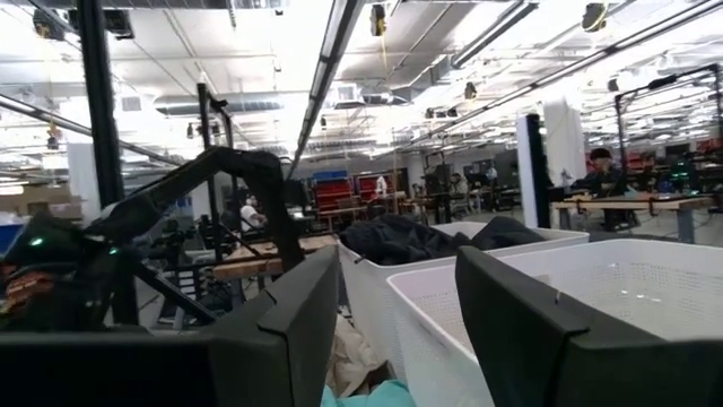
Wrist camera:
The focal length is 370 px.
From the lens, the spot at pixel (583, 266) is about 39 cm away.
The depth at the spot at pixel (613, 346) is 5 cm.
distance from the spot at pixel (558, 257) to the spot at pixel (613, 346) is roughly 38 cm
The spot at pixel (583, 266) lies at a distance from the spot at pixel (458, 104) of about 548 cm.
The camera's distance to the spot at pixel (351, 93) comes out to 527 cm.
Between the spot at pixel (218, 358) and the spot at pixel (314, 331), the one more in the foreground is the spot at pixel (218, 358).
